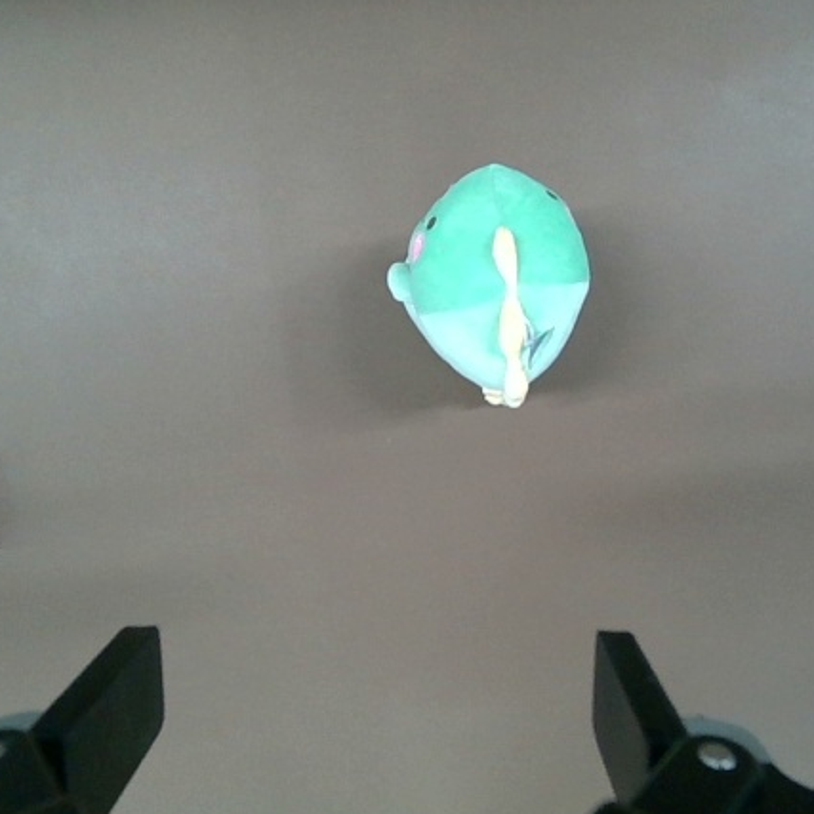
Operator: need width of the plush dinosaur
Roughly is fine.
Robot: 11 cm
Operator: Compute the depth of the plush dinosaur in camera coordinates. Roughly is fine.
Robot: 39 cm
